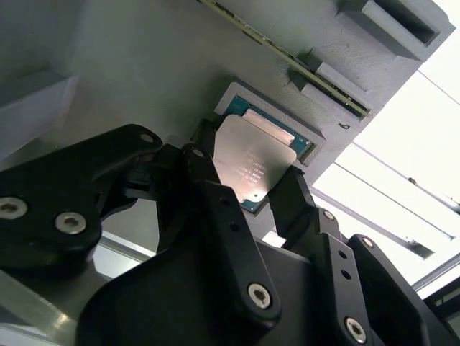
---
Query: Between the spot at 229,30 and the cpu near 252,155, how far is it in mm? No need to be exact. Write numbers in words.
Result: Sixty millimetres.
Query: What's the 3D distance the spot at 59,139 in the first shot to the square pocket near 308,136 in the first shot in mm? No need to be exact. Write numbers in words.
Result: One hundred thirty-eight millimetres.
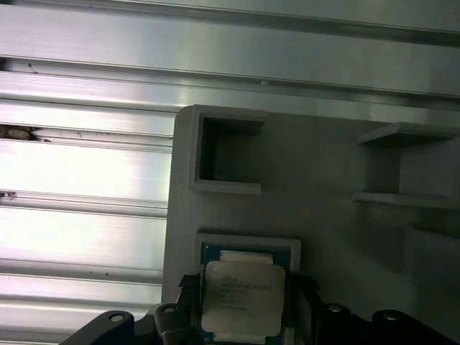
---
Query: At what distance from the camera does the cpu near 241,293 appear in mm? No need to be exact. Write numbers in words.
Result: One hundred forty-seven millimetres.
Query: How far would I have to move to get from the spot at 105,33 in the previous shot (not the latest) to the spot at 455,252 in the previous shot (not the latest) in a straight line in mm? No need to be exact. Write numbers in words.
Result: Two hundred sixty-four millimetres.
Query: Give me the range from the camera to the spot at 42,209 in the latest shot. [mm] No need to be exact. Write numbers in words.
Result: One hundred sixty-eight millimetres.
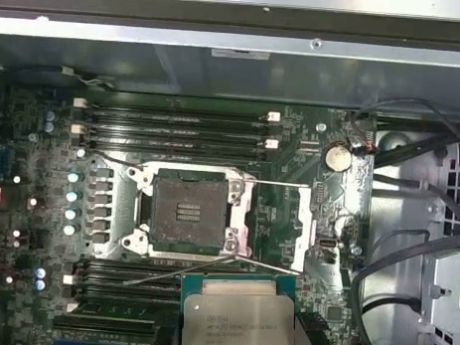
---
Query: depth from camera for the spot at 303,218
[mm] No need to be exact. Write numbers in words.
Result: Three hundred seventeen millimetres.
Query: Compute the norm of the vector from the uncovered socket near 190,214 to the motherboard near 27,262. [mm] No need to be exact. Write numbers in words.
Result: One hundred thirty-seven millimetres.
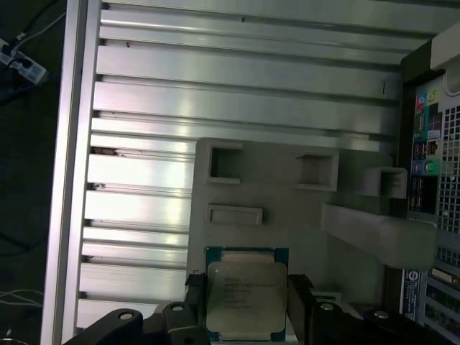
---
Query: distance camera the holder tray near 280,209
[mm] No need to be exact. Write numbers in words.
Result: Three hundred seven millimetres.
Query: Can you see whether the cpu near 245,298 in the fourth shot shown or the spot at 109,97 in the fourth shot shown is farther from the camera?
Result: The spot at 109,97 in the fourth shot shown.
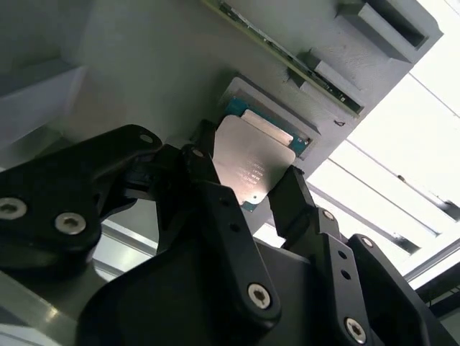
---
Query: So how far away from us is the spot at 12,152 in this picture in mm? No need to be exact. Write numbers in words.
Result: One hundred seventy-six millimetres.
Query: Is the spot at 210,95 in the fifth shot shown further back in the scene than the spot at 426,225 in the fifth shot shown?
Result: No.
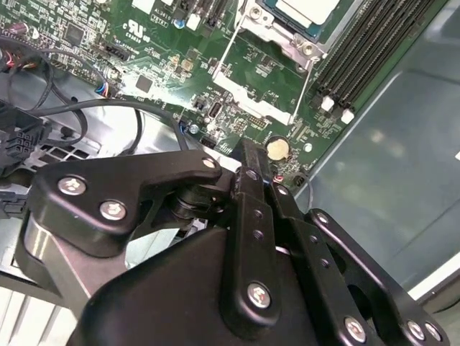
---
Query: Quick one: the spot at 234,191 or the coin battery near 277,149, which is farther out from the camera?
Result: The coin battery near 277,149.
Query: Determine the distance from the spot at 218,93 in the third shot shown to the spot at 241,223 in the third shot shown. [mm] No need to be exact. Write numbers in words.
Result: One hundred three millimetres.
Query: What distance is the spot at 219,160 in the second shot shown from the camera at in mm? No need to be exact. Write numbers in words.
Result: One hundred sixty-four millimetres.
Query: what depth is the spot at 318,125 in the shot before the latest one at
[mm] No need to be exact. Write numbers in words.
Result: One hundred sixty-two millimetres.
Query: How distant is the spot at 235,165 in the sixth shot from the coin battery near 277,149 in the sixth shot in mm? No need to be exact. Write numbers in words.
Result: One hundred seventeen millimetres.
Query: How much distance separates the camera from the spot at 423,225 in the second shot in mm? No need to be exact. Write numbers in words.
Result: One hundred sixty-eight millimetres.
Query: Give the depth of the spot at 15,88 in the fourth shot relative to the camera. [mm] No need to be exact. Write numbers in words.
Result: One thousand sixty-two millimetres.
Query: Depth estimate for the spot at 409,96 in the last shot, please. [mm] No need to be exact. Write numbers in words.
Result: One hundred ninety-nine millimetres.
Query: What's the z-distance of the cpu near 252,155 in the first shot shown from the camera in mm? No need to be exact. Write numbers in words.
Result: One hundred forty-six millimetres.
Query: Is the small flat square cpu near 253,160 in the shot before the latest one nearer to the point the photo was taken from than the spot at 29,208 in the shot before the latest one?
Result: No.
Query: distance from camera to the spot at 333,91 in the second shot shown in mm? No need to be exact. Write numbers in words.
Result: One hundred seventy-three millimetres.
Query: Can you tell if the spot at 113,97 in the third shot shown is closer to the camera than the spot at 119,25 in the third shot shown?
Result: No.
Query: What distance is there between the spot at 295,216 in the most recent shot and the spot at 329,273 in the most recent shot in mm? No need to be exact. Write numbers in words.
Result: Thirty-four millimetres.
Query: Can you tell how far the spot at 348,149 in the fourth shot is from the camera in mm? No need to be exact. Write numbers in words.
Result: Three hundred eleven millimetres.
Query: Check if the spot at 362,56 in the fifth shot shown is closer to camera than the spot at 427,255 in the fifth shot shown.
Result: Yes.
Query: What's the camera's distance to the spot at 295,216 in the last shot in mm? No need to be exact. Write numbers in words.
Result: One hundred fourteen millimetres.
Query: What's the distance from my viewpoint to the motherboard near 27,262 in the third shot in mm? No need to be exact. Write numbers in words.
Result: Three hundred eight millimetres.
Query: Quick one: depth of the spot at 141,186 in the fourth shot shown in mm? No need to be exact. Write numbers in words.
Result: Three hundred ten millimetres.
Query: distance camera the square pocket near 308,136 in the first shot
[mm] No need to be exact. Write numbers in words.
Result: One hundred forty-four millimetres.
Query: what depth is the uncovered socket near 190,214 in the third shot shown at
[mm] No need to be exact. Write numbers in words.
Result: Three hundred thirteen millimetres.
